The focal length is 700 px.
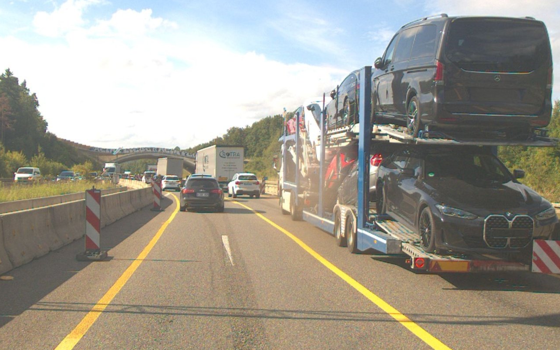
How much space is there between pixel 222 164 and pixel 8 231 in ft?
168

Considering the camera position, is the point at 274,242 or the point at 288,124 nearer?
the point at 274,242

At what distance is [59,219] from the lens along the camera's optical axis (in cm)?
1464

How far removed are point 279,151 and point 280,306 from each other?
2111 cm

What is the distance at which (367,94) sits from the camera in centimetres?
1337

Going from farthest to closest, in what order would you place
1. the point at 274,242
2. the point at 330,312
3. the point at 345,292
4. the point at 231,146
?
1. the point at 231,146
2. the point at 274,242
3. the point at 345,292
4. the point at 330,312

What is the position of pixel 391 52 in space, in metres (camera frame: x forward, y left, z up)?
(13.63, -2.13, 2.25)

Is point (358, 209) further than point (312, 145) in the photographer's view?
No

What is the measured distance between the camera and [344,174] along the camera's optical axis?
1806 centimetres

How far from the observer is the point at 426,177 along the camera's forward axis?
36.7 ft

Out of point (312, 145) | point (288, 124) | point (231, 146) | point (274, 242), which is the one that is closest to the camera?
point (274, 242)

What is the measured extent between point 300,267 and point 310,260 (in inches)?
37.5

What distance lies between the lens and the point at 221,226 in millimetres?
20827

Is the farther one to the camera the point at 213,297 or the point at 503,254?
the point at 503,254

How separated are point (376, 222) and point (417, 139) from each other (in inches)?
137

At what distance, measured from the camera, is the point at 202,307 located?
8.20m

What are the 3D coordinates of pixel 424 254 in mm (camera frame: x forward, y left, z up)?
(10463, -2116, -1112)

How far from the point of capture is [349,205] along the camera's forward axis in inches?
598

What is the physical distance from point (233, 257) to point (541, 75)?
6104mm

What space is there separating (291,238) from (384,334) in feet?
34.3

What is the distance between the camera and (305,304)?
8499 mm

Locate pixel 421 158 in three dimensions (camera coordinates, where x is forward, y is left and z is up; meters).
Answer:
(12.13, -2.40, 0.27)

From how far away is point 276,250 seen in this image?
14404 mm
